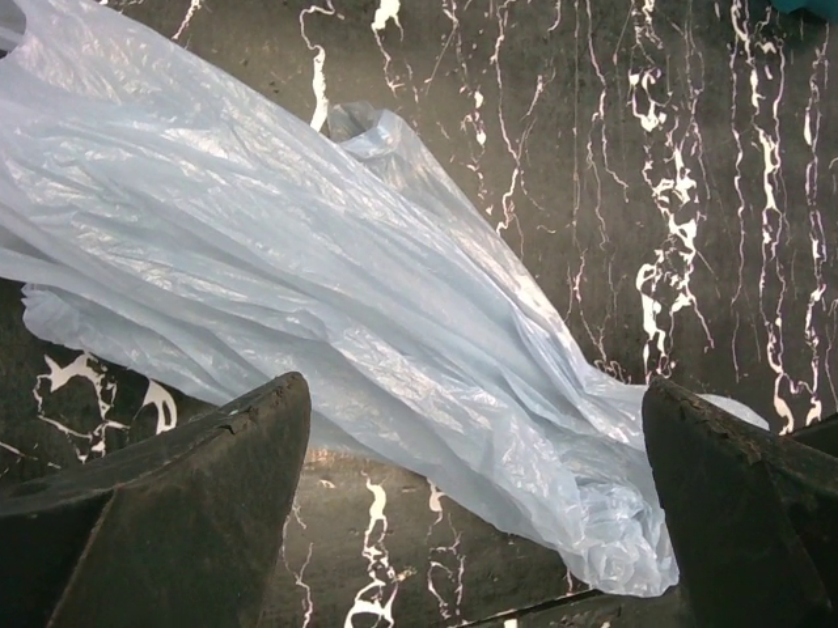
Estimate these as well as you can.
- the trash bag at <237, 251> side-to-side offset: Left: 90 millimetres
